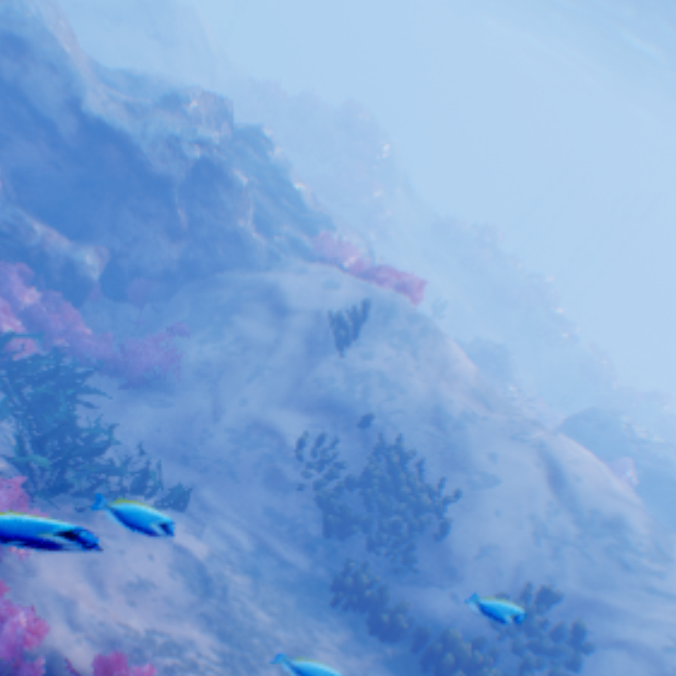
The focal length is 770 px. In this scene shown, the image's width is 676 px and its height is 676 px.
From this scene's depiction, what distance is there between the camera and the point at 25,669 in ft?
21.0

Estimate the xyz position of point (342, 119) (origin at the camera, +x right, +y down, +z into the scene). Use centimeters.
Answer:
(-16, -951, 3696)

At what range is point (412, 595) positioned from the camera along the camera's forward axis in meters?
11.7

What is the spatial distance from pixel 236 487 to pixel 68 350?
3954 millimetres

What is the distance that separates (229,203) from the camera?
16119 mm

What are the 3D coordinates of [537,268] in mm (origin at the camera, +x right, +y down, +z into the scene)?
(15866, -5241, 70786)

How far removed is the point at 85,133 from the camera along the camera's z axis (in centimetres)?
1437

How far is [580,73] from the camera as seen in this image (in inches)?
2533

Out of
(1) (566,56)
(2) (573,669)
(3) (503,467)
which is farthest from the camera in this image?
(1) (566,56)

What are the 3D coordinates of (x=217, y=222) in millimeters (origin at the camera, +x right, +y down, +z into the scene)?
(-2533, -2297, 16034)

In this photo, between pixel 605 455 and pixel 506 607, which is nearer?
pixel 506 607

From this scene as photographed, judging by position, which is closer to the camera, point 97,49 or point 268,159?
point 268,159

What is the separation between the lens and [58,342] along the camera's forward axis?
1312 centimetres

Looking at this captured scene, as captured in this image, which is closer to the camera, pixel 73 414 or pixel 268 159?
pixel 73 414

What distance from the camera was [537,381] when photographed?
34612mm

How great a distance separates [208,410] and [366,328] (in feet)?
11.0

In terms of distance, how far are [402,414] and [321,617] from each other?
437 cm

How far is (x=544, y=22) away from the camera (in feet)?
171

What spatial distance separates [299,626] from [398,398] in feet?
16.5

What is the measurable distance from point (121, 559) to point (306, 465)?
4.19m

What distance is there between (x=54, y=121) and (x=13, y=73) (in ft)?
3.73

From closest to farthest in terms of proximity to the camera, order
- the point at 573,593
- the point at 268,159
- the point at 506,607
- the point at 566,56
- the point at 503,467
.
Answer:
the point at 506,607
the point at 573,593
the point at 503,467
the point at 268,159
the point at 566,56

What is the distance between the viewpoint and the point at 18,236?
1292 cm
